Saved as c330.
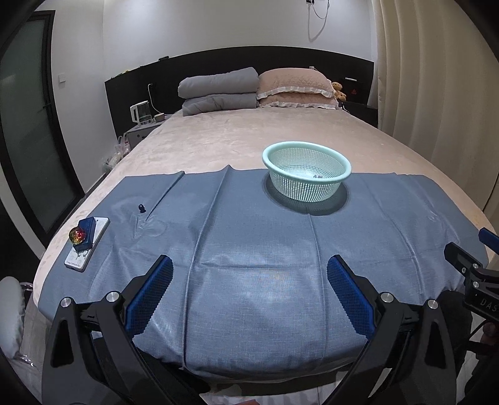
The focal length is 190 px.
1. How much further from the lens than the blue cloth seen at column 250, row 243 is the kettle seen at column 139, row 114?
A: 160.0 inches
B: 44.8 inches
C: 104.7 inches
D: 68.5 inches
B
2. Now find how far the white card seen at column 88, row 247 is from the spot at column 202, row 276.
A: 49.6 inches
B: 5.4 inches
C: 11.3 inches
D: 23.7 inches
C
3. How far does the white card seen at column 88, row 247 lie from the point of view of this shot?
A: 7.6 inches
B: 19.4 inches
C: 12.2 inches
C
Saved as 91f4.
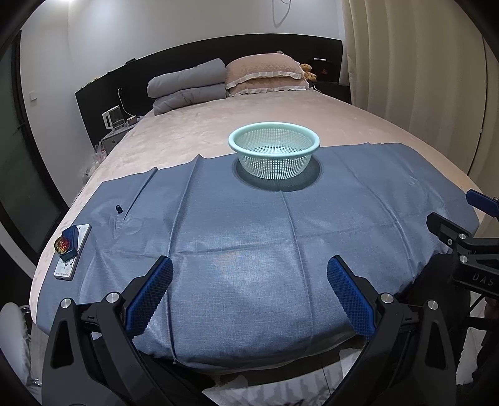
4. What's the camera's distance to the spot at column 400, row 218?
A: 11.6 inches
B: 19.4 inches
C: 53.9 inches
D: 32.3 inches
A
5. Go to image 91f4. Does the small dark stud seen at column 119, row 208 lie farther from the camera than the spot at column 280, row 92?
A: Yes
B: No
B
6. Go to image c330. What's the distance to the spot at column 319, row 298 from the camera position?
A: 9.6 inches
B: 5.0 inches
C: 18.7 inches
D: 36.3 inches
A
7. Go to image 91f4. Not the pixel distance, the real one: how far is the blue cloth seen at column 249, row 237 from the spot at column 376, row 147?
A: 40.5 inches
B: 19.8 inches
B
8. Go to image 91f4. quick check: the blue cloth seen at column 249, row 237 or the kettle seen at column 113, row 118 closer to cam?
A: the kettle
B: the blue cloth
B
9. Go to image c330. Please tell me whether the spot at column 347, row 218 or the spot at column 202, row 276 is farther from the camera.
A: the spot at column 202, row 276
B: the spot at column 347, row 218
B
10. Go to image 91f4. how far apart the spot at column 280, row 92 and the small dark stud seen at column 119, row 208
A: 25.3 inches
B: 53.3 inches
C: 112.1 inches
B
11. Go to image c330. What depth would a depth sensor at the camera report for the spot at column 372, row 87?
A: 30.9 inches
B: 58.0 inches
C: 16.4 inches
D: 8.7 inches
B
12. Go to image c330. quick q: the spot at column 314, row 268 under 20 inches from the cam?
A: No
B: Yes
B
